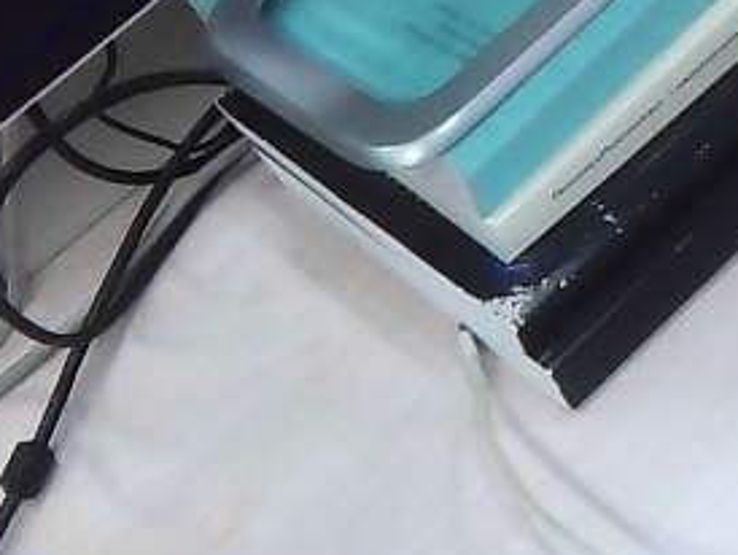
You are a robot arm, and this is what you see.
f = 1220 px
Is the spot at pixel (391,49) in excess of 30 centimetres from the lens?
Yes
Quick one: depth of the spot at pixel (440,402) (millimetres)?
About 496 millimetres
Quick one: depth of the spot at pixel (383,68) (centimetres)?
About 47.6 centimetres
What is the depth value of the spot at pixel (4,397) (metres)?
About 0.595 metres
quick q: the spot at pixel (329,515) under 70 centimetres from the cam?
Yes
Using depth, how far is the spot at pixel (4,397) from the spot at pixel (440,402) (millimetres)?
About 216 millimetres
